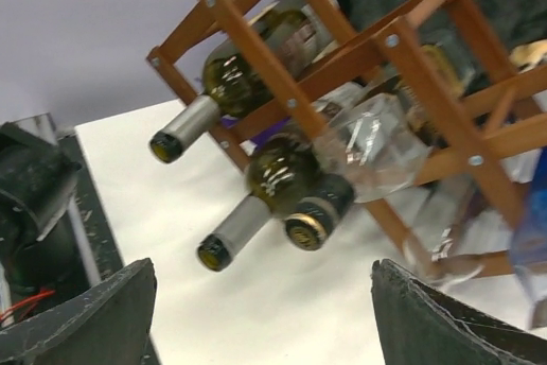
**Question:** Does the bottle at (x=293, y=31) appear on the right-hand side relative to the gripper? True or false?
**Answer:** true

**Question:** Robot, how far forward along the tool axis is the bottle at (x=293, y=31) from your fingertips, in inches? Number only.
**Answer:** 14

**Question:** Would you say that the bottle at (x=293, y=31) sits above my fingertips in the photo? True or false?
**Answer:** true

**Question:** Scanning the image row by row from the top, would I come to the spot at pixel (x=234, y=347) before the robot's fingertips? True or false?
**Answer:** false

